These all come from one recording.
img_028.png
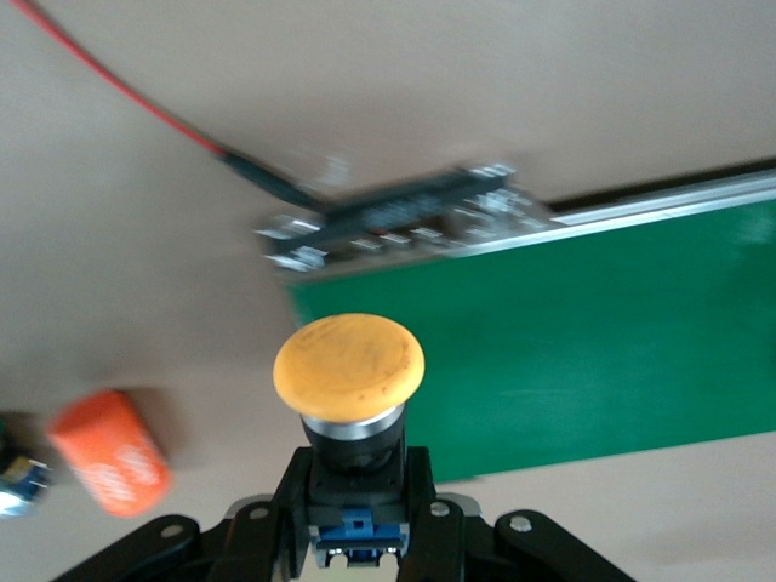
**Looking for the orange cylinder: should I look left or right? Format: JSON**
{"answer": "left"}

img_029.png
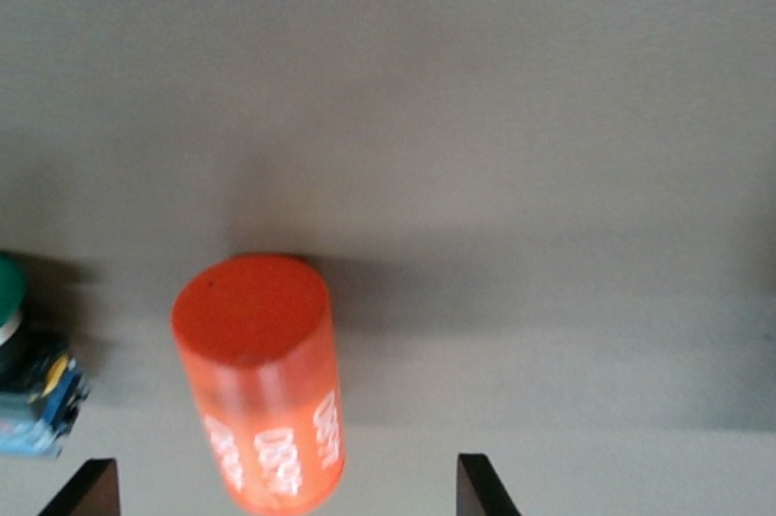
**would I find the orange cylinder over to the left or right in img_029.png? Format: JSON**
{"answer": "left"}

